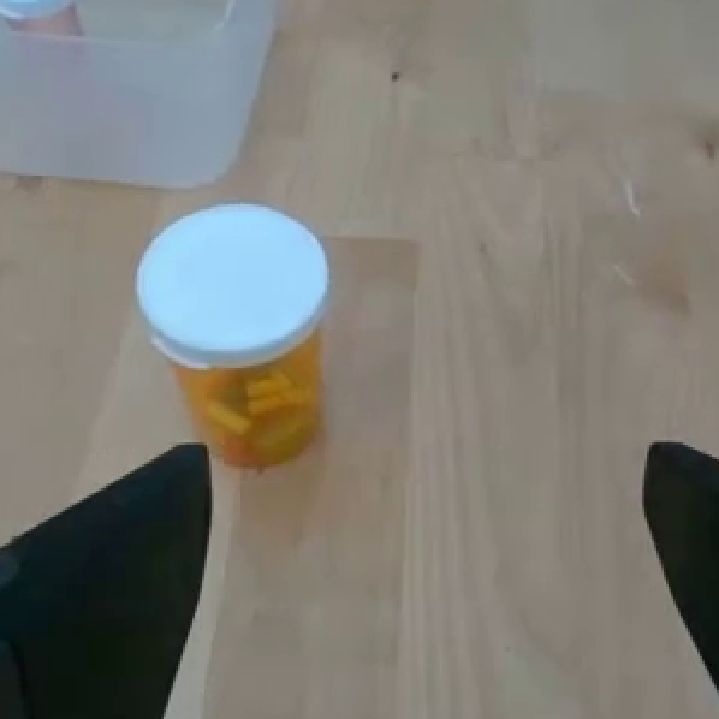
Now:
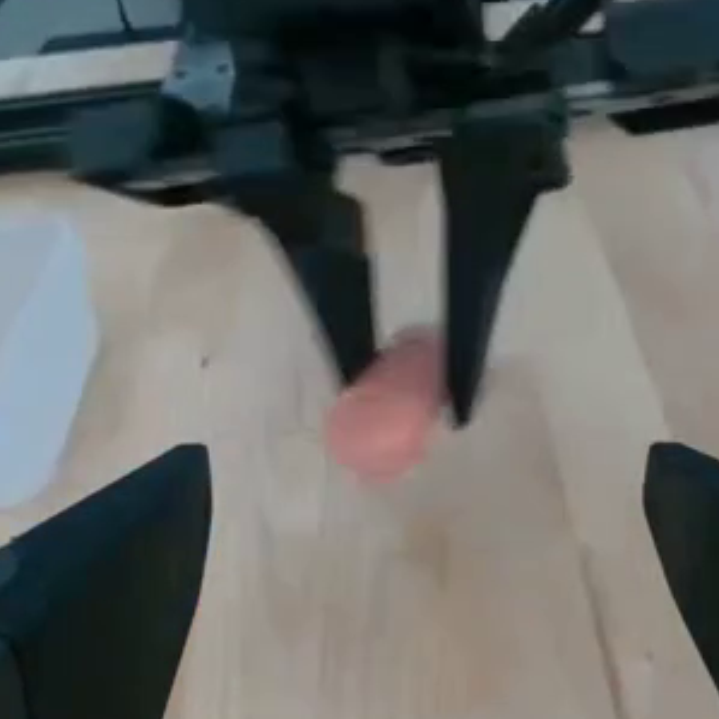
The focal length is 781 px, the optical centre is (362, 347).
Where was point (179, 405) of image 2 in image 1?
[370, 114]
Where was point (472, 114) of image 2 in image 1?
out of view
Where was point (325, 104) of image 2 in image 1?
out of view
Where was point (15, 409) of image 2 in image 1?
[230, 65]
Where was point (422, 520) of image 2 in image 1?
[656, 262]
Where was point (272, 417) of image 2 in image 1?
[480, 139]
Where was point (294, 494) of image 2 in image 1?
[512, 218]
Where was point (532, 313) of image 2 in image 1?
out of view
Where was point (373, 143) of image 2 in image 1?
out of view
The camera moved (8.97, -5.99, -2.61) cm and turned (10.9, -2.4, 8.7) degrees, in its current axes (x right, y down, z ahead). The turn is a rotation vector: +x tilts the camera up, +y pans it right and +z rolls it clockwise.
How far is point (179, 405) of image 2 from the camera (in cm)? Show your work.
In image 1: (370, 114)
Lens distortion: small
Corrected for the turn = (370, 114) rotated by (-10.9, 2.4, -8.7) degrees = (379, 267)
Shift in x = 379 − 179 = 200 px
Pixels from centre = 379 − 362 = 17 px
Depth = (focal length × move right − pixels from centre × move ahead) / shift = (781 × 8.97 − 17 × (-2.61)) / 200 = (7005.57 − (-44.37)) / 200 = 7049.94 / 200 = 35.2 cm
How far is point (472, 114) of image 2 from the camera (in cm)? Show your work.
In image 1: out of view, so can't triangulate
Estimated depth ≈ 19.4 cm
